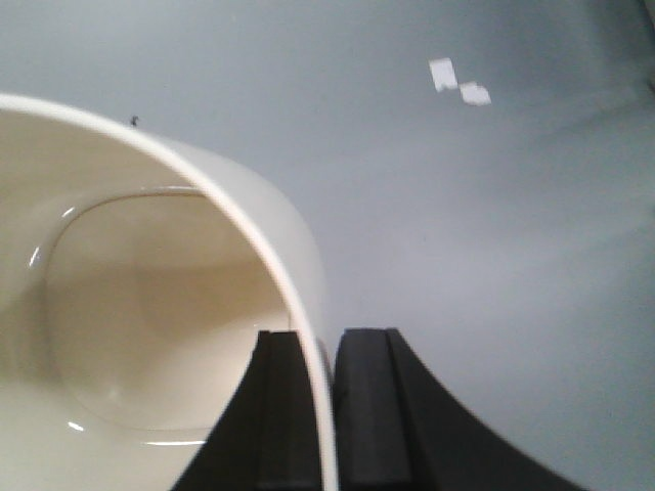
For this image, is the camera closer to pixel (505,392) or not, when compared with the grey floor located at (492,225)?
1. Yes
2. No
1.
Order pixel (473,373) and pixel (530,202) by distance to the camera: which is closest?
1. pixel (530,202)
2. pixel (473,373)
2.
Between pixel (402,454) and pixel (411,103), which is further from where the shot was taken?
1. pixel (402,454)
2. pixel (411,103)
2.
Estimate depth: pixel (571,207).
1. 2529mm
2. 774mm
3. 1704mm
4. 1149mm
4.
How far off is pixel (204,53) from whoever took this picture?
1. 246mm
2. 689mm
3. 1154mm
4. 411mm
3.
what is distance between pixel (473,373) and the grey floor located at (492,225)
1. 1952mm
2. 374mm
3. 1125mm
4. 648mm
2.
